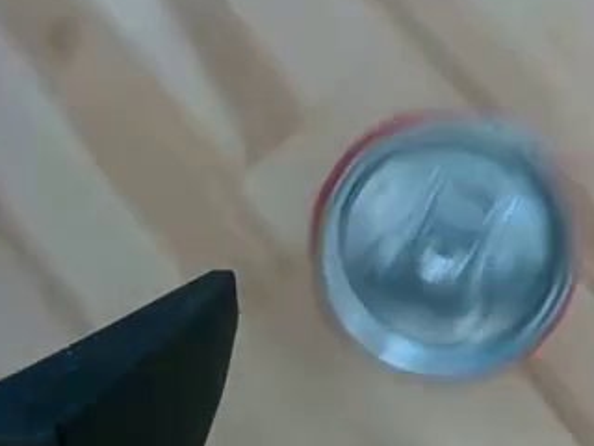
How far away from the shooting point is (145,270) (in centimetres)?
27.4

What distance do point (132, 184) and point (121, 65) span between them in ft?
0.176

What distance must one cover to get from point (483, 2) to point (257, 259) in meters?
0.146

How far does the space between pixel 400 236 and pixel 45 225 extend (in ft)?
0.667

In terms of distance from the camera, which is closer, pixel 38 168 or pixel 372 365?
pixel 372 365

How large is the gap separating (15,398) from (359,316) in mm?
73

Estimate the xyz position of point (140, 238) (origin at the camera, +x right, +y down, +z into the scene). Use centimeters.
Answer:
(-6.6, 0.7, 27.5)

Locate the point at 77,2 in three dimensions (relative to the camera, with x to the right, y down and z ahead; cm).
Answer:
(-9.8, -9.9, 28.8)

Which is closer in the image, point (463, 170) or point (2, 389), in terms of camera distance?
point (2, 389)

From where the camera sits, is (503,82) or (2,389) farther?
(503,82)

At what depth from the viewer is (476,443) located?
242mm

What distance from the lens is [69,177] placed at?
28.3 centimetres

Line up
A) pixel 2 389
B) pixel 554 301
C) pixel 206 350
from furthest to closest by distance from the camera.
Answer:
pixel 554 301 → pixel 206 350 → pixel 2 389

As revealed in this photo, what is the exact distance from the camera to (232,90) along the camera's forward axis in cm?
27.0

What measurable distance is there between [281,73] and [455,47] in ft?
0.250

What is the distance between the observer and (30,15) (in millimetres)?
292

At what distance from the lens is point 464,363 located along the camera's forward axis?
0.125 metres

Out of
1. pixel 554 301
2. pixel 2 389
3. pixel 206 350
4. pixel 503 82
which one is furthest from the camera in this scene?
pixel 503 82

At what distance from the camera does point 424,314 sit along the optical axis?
4.94 inches

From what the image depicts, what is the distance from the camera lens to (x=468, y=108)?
24.8 centimetres

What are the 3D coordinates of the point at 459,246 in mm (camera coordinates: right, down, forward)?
(34, 5, 125)

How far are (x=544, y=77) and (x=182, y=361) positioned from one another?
210 millimetres

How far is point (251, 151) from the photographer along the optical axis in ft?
0.874
